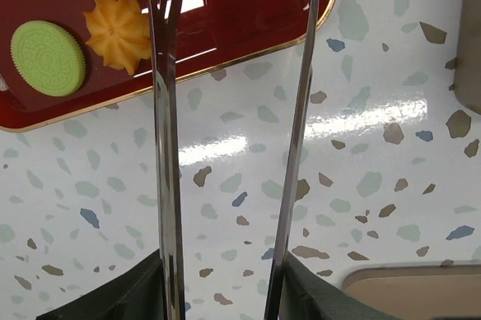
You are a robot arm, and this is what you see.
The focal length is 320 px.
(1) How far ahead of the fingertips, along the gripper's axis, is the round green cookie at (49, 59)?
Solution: Approximately 11.7 cm.
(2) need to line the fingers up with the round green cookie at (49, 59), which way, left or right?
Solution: Looks like left.
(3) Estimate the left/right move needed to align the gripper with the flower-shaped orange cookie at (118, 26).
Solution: Around 6.1 cm left.
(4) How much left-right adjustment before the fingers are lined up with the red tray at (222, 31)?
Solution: Close to 0.2 cm left.
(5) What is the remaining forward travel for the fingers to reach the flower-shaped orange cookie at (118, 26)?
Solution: About 11.4 cm, forward only.
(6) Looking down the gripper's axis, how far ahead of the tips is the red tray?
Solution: Roughly 12.0 cm ahead of the tips.
